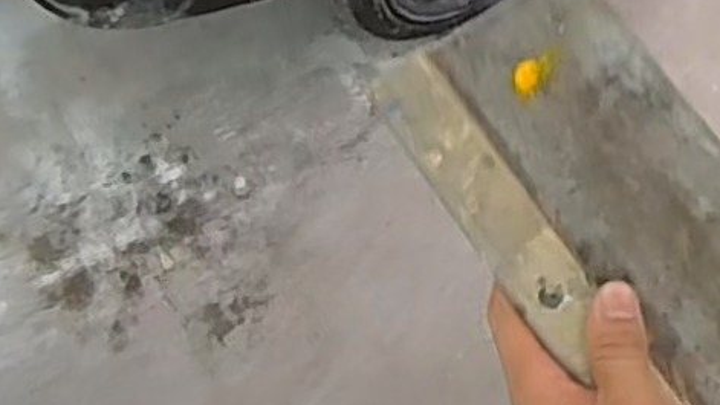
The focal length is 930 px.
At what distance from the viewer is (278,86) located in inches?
74.02

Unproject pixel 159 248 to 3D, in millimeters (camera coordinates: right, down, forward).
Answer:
(-367, 84, 1714)

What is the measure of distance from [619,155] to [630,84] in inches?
1.29

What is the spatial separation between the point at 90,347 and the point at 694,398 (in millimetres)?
1417

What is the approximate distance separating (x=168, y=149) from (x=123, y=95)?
0.184 m

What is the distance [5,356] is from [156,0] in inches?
26.26

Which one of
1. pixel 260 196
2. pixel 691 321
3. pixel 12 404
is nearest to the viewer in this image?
pixel 691 321

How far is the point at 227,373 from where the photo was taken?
1611 mm

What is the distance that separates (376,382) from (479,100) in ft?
4.009

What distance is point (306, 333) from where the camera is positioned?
1.635 metres

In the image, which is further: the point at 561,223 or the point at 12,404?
the point at 12,404

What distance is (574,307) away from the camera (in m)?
0.386

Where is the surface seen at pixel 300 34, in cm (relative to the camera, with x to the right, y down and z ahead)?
(-12.2, -34.4, 193.0)

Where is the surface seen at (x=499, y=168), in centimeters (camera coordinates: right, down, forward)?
(6.0, -1.4, 40.3)

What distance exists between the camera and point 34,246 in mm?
1711

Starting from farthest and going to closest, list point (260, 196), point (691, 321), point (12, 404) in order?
point (260, 196) > point (12, 404) > point (691, 321)

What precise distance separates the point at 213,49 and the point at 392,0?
418 millimetres

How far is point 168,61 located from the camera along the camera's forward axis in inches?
75.72

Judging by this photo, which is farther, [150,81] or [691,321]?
[150,81]

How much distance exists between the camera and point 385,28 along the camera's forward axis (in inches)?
67.68

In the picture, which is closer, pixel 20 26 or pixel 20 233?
pixel 20 233

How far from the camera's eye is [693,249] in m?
0.399

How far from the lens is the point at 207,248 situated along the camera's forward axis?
1707 mm
